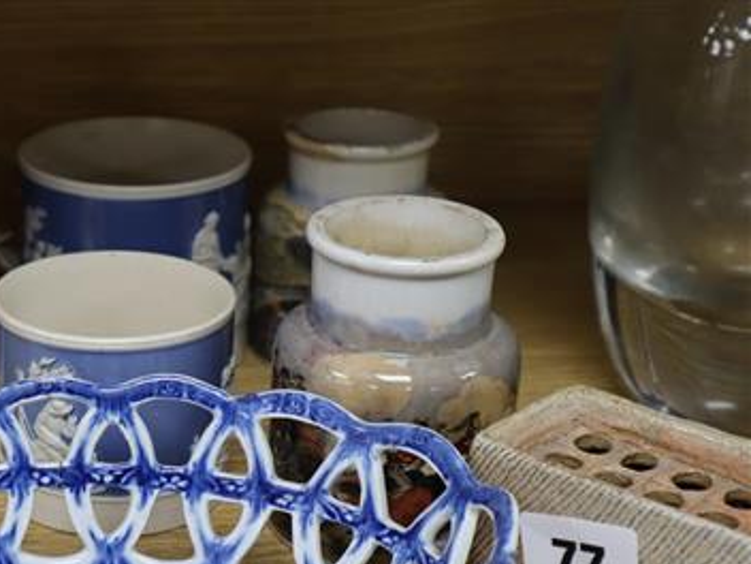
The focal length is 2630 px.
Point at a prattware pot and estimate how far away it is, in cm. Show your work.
Position in the image: (400, 334)
Endpoints: (391, 513), (421, 197)
Size in pixels = √((421 - 391)² + (513 - 197)²) = 317 px
Real size ≈ 9.1 cm
Distance = focal length × real size / size in pixels = 2630 × 9.1 / 317 = 75.5 cm
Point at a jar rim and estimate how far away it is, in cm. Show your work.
Position in the image: (406, 236)
Endpoints: (308, 229), (504, 240)
Size in pixels = √((504 - 308)² + (240 - 229)²) = 196 px
Real size ≈ 5.8 cm
Distance = focal length × real size / size in pixels = 2630 × 5.8 / 196 = 77.8 cm
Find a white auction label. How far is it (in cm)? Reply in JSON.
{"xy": [581, 562], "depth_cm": 70.4}
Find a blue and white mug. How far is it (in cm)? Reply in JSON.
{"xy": [97, 349], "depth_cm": 77.4}
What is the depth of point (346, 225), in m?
0.78
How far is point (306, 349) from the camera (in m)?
0.77
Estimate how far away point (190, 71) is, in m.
0.98
